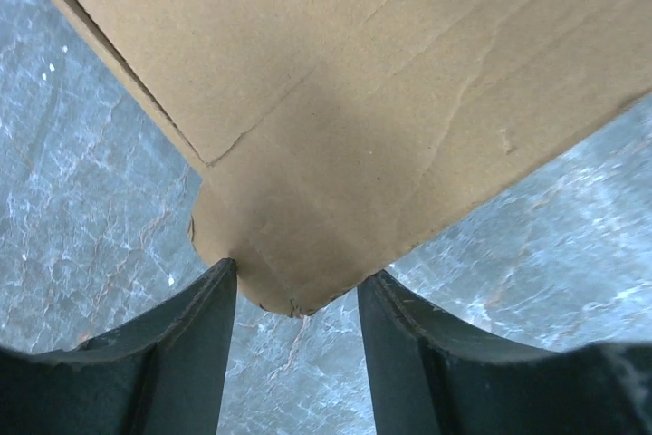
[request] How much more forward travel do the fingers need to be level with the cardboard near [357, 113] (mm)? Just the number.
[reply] 17
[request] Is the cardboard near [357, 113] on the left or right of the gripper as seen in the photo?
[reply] right
